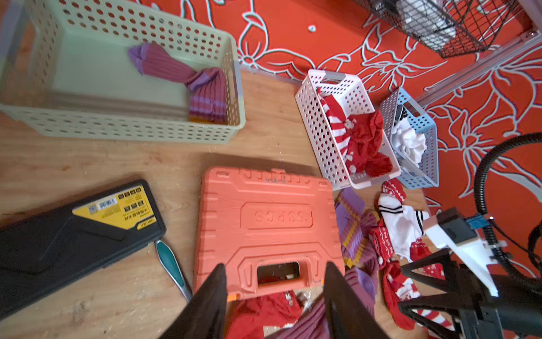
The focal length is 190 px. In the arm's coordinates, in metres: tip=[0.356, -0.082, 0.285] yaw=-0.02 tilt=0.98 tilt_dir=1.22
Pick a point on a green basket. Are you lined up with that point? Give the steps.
Green basket: at (117, 128)
Where the gripper would land if it went straight down: (203, 262)
Error right in the image ≈ -0.152 m
Error up in the image ≈ 0.170 m
Image right, in the arm's axes = (cos(yaw), sin(yaw)) = (cos(-0.02), sin(-0.02)) = (1.000, -0.020)
Image up, in the arm's axes = (-sin(yaw), cos(yaw)) = (0.020, 1.000)
Move = error right * image right + error up * image up = -0.152 * (1.000, -0.020) + 0.170 * (0.020, 1.000) = (-0.149, 0.173) m
Target = tip + move = (0.356, -0.082) + (-0.149, 0.173) = (0.207, 0.091) m
Distance to move = sqrt((-0.149)^2 + 0.173^2) = 0.228 m
Lined up (within 0.02 m)? 0.228 >= 0.02, so no
